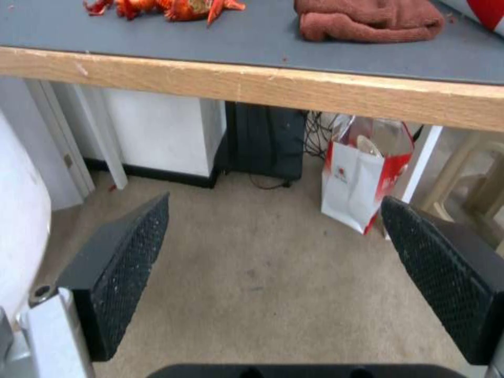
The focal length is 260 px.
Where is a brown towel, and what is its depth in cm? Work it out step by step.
Pixel: (380, 21)
Endpoints: (300, 21), (443, 21)
Size in the image = 443 - 300 = 143 px
Real size ≈ 13.2 cm
Depth = focal length × real size / size in the image = 260 × 13.2 / 143 = 24.0 cm
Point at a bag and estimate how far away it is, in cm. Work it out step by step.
Pixel: (378, 138)
Endpoints: (325, 162), (395, 181)
Size in the image = √((395 - 325)² + (181 - 162)²) = 73 px
Real size ≈ 24.7 cm
Depth = focal length × real size / size in the image = 260 × 24.7 / 73 = 88.0 cm
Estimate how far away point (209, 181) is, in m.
1.122
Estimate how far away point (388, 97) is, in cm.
19.1
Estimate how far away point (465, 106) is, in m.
0.183
